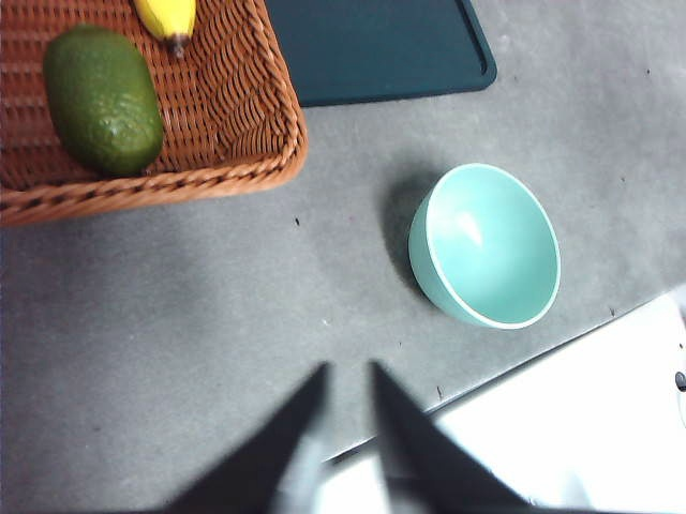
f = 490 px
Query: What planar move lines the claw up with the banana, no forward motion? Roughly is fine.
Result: 11 cm left, 10 cm up
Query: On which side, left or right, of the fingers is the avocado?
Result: Left
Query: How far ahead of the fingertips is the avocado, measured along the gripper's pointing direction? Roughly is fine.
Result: 15 cm
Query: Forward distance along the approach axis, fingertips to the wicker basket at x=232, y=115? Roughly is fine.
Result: 22 cm
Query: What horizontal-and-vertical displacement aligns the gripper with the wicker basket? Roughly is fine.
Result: 8 cm left, 5 cm up
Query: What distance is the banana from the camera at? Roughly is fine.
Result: 29 cm
